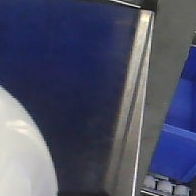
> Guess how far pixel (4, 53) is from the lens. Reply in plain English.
From the viewpoint of this photo, pixel (4, 53) is 46.0 cm away.
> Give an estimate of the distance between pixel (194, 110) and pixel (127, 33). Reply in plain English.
The real-world distance between pixel (194, 110) and pixel (127, 33) is approximately 82.8 cm.
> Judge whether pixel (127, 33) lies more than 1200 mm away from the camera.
No.
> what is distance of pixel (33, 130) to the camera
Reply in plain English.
The z-distance from the camera to pixel (33, 130) is 12.8 cm.
